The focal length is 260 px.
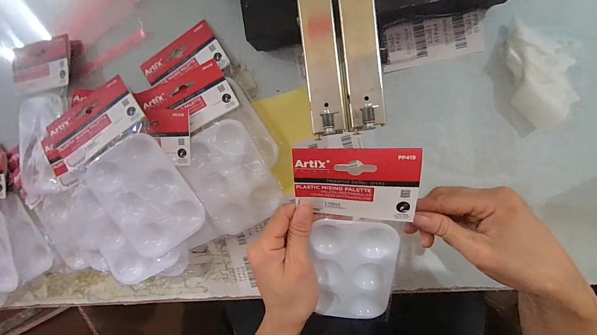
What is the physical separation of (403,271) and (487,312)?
0.21 metres

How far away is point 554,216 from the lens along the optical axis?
28.4 cm

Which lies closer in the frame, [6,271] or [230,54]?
[230,54]

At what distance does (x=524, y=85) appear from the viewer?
26.1 cm

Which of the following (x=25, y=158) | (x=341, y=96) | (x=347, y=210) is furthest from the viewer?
(x=25, y=158)

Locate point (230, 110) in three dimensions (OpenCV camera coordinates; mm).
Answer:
(-79, -66, 296)

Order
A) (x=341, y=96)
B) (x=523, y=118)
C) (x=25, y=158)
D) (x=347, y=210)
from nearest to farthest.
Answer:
(x=341, y=96)
(x=347, y=210)
(x=523, y=118)
(x=25, y=158)

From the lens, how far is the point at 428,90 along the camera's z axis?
0.934 ft

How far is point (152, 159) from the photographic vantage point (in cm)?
27.4

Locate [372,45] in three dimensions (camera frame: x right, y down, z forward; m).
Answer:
(0.054, -0.088, 0.185)

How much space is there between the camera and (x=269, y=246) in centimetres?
21.4

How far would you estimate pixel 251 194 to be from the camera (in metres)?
0.30

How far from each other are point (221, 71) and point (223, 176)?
0.12m

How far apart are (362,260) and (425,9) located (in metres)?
0.24

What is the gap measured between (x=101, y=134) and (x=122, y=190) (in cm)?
6.6

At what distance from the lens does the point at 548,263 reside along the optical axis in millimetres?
180

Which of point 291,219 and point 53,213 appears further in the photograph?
point 53,213

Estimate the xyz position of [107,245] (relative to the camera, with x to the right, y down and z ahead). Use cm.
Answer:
(-21.9, 9.0, 29.5)

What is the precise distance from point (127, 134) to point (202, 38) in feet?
0.47

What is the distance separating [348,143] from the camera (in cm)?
30.4

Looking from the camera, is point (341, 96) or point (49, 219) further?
point (49, 219)

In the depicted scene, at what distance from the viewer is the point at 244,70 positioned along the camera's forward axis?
310mm

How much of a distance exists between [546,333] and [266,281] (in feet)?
0.77
